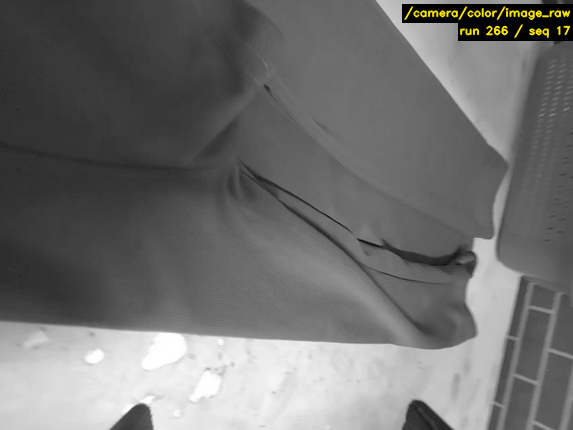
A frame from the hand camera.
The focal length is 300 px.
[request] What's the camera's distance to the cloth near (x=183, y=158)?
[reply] 14 cm.
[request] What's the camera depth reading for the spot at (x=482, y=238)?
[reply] 40 cm.
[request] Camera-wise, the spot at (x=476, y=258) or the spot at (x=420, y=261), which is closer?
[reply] The spot at (x=420, y=261).
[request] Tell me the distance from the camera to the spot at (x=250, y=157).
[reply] 17 cm.
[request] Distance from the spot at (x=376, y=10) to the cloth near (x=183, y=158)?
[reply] 18 cm.
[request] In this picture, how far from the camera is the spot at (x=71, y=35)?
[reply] 12 cm.
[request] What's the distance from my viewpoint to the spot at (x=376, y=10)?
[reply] 23 cm.
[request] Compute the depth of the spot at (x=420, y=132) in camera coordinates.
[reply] 28 cm.
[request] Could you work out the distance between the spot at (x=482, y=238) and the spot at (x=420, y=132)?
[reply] 20 cm.
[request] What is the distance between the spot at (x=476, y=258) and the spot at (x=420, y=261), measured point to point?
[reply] 13 cm.
